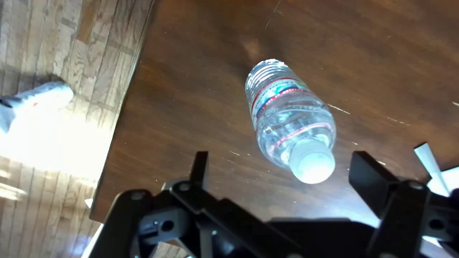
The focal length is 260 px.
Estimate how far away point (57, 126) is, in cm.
128.0
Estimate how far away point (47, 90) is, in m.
1.133
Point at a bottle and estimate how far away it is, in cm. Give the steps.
Location: (292, 117)
Opposite edges: (261, 151), (316, 97)
Size in the image = √((316 - 261)² + (151 - 97)²) = 77 px
Actual size ≈ 6.1 cm
Distance = focal length × actual size / size in the image = 260 × 6.1 / 77 = 20.6 cm
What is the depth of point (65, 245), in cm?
163.2
